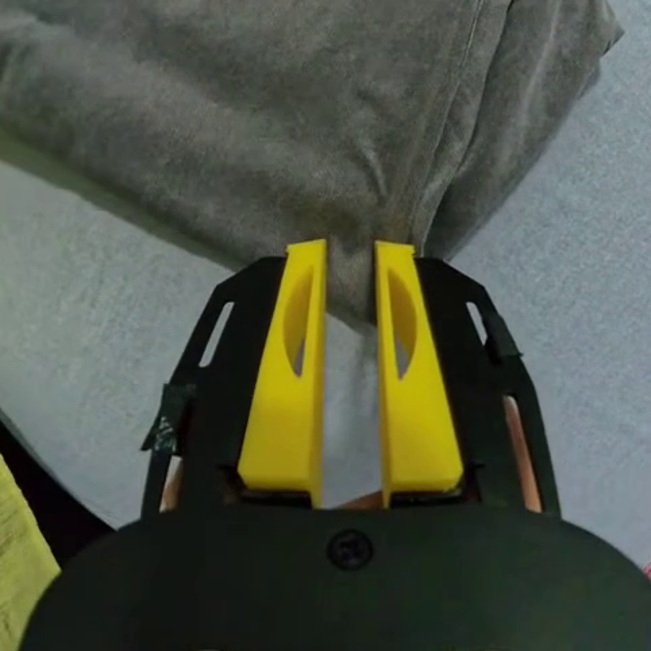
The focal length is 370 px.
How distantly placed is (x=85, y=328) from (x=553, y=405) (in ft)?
1.385

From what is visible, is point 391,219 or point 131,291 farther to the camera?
point 131,291

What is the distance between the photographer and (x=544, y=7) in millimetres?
155

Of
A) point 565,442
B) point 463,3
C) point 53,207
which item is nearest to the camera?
point 463,3

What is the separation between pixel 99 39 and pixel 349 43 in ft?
0.643

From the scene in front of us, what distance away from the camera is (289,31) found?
0.646 ft

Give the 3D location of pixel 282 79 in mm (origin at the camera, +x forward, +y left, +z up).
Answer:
(210, 31, 159)

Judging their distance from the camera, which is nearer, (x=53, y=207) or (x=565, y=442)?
(x=53, y=207)

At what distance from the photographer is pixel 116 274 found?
27.7 cm

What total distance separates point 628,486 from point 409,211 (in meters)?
0.437

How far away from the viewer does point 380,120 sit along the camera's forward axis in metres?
0.206

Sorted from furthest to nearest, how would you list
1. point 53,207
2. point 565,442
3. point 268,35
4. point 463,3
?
point 565,442
point 53,207
point 268,35
point 463,3

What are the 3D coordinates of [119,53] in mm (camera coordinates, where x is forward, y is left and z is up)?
(206, 161, 192)

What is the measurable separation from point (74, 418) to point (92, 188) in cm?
22.4

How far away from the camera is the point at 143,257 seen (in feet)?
0.888

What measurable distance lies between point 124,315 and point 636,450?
535mm

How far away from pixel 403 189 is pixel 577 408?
0.269 metres

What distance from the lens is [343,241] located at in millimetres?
237

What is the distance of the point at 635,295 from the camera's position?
0.261 meters

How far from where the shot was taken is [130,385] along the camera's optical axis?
1.027 feet

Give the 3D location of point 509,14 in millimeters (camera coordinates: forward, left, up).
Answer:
(165, -117, 197)

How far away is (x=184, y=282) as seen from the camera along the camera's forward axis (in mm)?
277
